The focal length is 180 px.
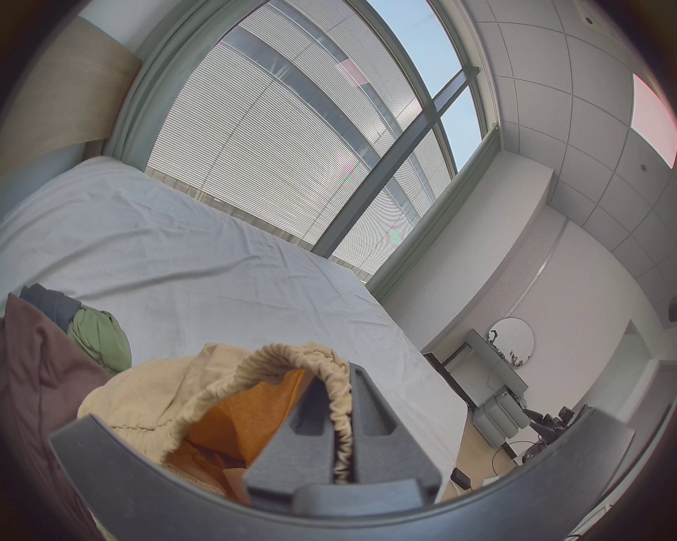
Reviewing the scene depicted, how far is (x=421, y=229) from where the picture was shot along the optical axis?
178.3 cm

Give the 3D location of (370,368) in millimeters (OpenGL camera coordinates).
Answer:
(116, -359, -613)

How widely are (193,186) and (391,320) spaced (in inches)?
61.29

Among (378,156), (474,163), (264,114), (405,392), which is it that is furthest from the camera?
(474,163)

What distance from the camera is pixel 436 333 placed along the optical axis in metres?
1.754

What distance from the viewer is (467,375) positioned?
6.214 ft

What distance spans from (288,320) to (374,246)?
4.675 feet

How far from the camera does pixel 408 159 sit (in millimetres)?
1408

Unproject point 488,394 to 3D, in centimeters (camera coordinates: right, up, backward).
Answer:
(195.4, -161.4, -165.0)

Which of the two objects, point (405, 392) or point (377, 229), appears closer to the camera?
point (405, 392)

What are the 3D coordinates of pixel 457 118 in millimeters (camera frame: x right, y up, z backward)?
(1268, 1624, -1365)

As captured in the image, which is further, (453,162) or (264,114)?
(453,162)

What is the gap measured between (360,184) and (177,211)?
1.281 metres

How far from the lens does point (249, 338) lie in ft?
1.320

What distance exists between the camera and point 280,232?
131.7 centimetres

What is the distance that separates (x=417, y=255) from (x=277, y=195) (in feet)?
5.247

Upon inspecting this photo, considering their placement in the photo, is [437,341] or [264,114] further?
[437,341]

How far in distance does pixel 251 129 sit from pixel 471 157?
2238mm

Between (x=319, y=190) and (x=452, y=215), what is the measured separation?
1.674m

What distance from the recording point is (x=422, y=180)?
1636 mm

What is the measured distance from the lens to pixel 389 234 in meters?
1.824

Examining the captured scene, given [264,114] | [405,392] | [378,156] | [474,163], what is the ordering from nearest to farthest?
[405,392] < [264,114] < [378,156] < [474,163]

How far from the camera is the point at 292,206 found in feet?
4.081
